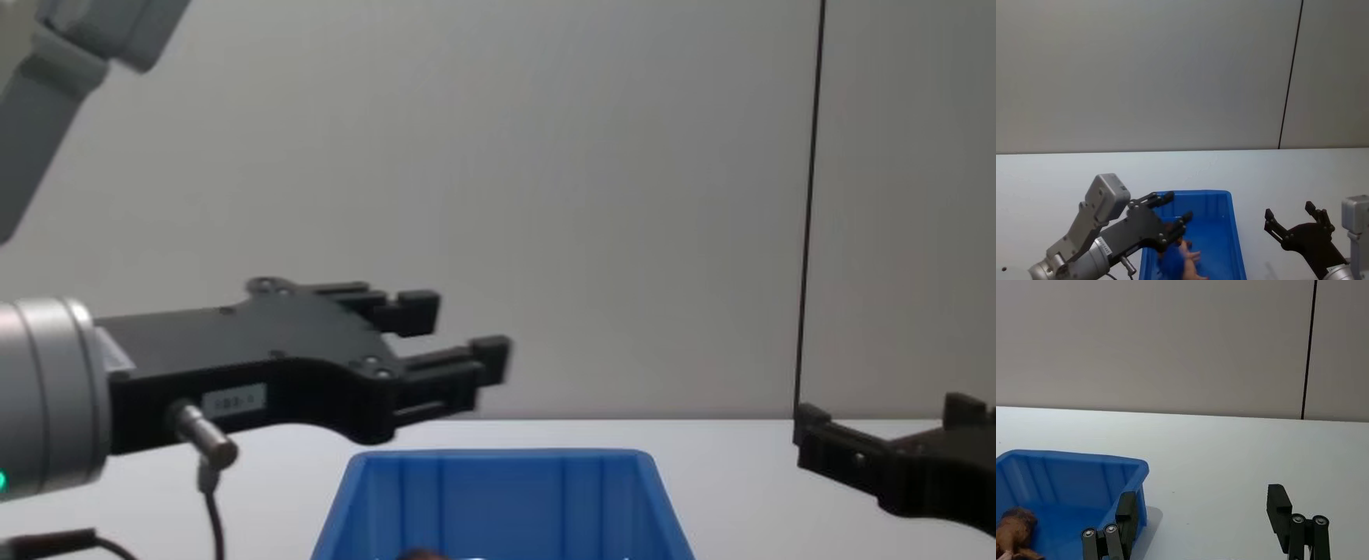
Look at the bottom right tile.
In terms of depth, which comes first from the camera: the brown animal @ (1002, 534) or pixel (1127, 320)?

the brown animal @ (1002, 534)

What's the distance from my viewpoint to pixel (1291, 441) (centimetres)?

47.2 centimetres

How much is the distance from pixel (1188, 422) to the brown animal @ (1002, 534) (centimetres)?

32.7 centimetres

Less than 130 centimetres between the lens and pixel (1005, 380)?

yes

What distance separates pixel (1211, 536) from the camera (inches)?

12.5 inches

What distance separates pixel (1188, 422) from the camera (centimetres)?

55.0 centimetres

